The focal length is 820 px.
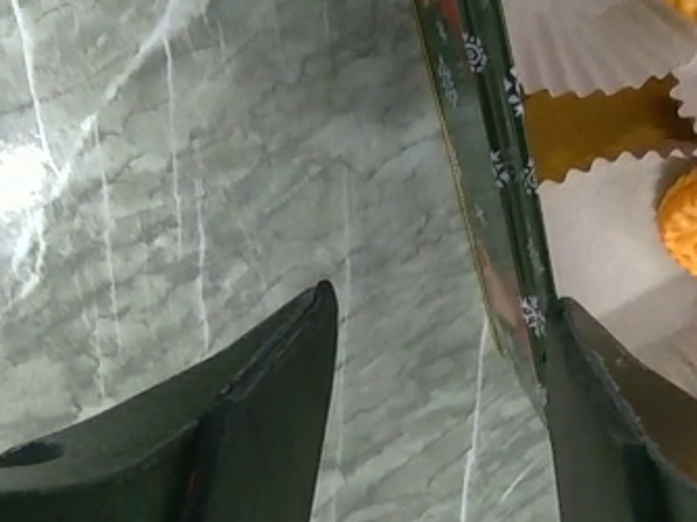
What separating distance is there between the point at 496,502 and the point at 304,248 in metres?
0.12

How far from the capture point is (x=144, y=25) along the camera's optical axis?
0.538 ft

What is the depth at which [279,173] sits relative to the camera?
0.610 feet

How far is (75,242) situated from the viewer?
186mm

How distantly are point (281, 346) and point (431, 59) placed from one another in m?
0.08

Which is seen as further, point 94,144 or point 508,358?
point 508,358

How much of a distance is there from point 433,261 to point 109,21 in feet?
0.30

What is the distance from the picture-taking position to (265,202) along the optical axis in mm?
189

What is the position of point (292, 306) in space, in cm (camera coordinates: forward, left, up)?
(13.5, 0.9, -0.7)

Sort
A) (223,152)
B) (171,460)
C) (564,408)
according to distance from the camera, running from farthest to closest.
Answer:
(223,152) → (564,408) → (171,460)

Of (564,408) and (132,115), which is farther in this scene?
(132,115)

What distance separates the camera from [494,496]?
0.846ft

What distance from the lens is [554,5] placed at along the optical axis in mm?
157

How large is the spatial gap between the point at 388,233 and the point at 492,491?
104 mm

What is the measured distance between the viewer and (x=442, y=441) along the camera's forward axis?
0.24 meters

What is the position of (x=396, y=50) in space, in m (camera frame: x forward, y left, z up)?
(0.176, -0.011, 0.046)

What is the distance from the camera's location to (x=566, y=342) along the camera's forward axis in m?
0.12

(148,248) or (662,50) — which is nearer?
(662,50)

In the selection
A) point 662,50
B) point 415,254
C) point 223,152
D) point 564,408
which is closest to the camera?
point 564,408

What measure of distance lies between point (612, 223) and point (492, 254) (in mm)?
40

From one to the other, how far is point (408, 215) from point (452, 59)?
0.187ft

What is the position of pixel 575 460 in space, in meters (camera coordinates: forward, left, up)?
(0.111, -0.032, -0.028)

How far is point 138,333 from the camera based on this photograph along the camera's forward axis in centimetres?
20.1
